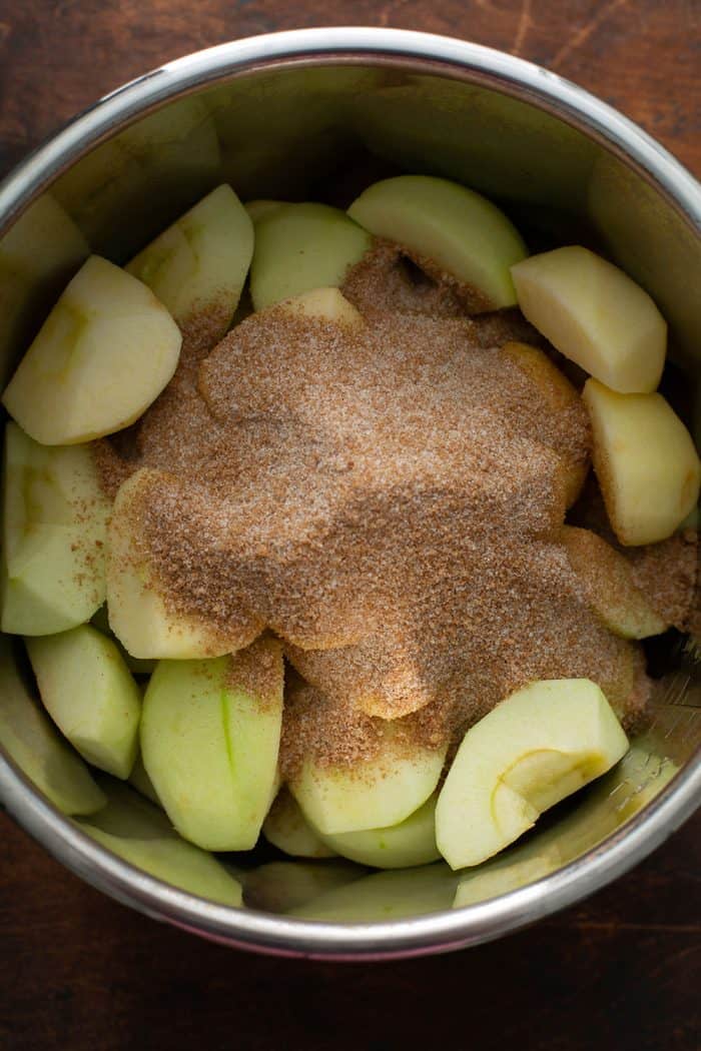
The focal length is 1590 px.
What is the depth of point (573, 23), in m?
0.521
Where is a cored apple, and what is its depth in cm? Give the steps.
Pixel: (525, 765)
Edge pixels: (439, 845), (602, 694)
Apparent size = √((602 − 439)² + (845 − 694)²) = 222 px
Real size ≈ 6.4 cm
Distance from the camera = focal length × real size / apparent size = 1590 × 6.4 / 222 = 45.8 cm
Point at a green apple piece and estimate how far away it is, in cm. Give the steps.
Pixel: (214, 743)
Edge pixels: (206, 848), (223, 657)
Apparent size = √((223 − 206)² + (848 − 657)²) = 192 px
Real size ≈ 5.6 cm
Distance from the camera = focal length × real size / apparent size = 1590 × 5.6 / 192 = 46.4 cm
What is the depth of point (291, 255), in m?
0.487
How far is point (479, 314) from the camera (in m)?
0.496
